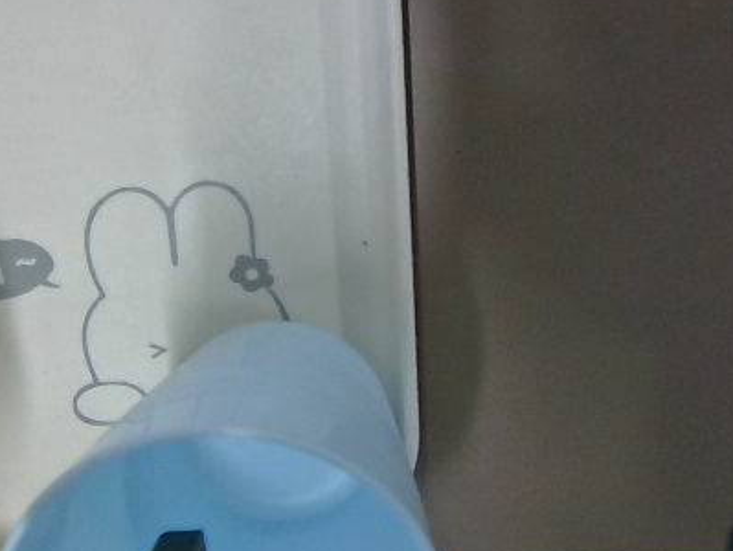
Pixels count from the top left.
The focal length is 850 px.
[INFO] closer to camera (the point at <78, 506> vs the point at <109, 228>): The point at <78, 506>.
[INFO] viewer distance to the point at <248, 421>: 145 millimetres.
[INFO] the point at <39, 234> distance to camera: 214 millimetres.
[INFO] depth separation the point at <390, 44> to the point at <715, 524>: 39 millimetres.
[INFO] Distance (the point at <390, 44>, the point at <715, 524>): 159 millimetres.
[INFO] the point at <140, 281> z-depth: 217 millimetres.
